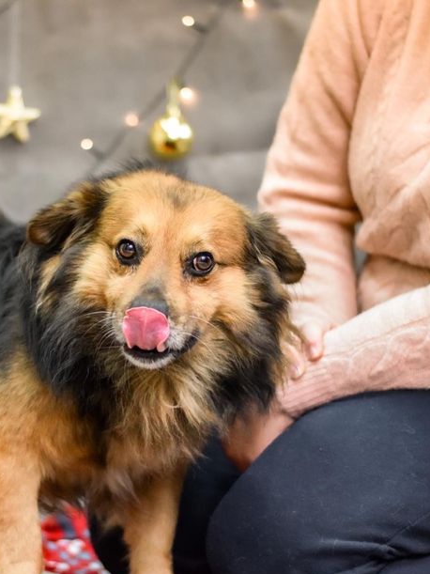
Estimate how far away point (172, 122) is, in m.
3.168
